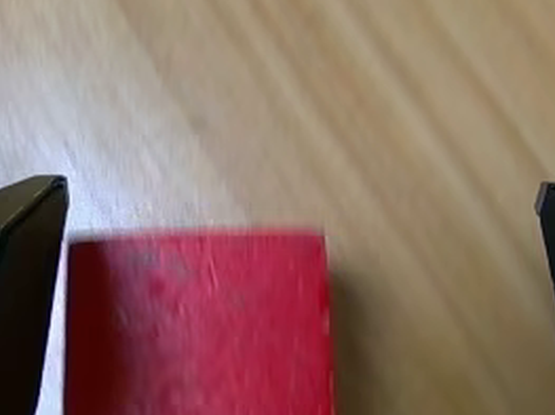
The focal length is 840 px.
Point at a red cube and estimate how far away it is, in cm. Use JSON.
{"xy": [201, 367], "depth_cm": 11.9}
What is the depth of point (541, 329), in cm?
15.6
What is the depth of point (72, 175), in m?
0.168
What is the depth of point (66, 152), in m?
0.169
